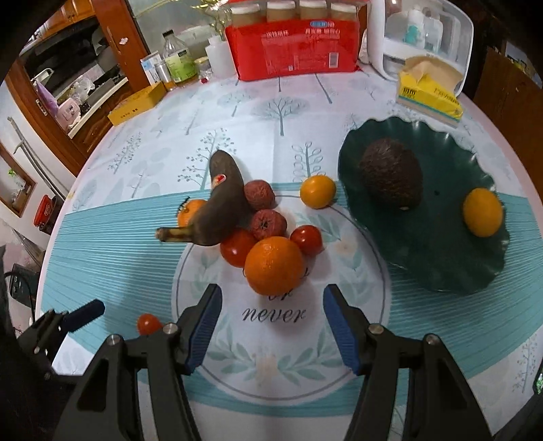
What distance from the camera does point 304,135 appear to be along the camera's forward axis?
256mm

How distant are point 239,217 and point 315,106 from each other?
248 mm

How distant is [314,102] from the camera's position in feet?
0.97

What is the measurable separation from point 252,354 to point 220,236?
10.0cm

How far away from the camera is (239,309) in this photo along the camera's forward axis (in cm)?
16.9

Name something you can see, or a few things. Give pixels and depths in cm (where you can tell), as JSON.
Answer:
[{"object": "tissue box", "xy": [429, 97]}, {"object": "big orange", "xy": [274, 265], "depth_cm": 14.2}, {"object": "small yellow fruit", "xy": [317, 191], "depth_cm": 18.1}, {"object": "dark green plate", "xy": [424, 258], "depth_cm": 14.9}, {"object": "blackened banana", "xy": [224, 200], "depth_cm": 16.8}, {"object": "dark avocado", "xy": [390, 173], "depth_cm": 14.9}]

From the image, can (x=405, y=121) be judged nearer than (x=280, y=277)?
No

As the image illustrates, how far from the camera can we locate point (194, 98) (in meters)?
0.38

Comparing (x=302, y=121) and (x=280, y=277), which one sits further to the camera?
(x=302, y=121)

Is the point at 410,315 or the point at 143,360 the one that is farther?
the point at 410,315

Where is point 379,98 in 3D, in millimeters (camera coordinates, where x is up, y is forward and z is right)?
(255, 291, 201)

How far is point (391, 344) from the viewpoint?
0.209ft

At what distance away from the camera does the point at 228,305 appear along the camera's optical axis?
17.2 centimetres

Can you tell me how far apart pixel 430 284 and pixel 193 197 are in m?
0.26

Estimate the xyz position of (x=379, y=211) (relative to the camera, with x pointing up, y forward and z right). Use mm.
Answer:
(21, 177, 101)

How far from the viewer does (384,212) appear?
0.18m

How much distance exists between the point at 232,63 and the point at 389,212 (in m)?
0.52

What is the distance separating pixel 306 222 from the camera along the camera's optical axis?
7.76 inches
